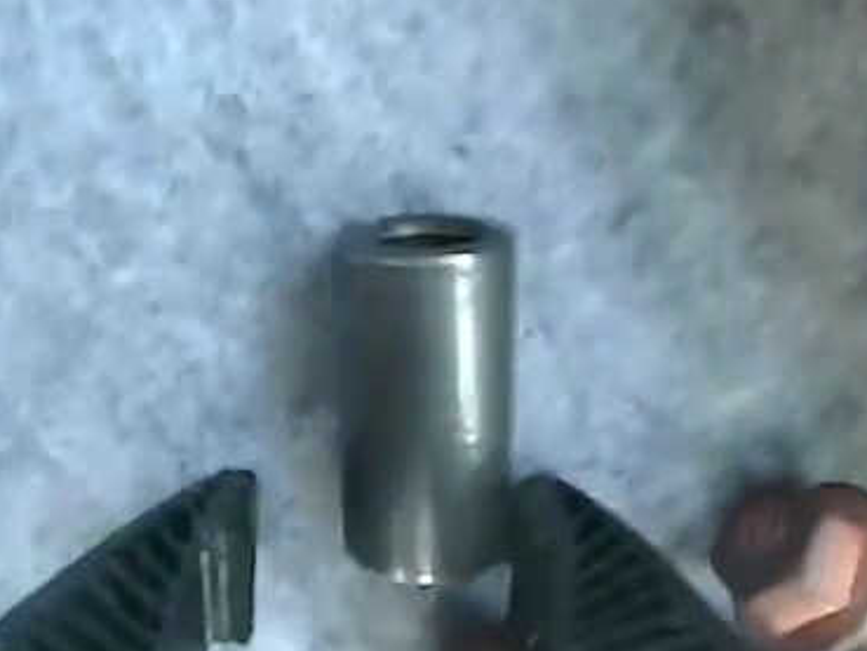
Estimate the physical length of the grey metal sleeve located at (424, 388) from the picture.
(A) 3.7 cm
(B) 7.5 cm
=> (A)
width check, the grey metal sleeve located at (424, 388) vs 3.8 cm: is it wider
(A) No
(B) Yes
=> (A)
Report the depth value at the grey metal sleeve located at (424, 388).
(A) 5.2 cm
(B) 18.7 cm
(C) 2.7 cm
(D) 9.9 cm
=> (D)
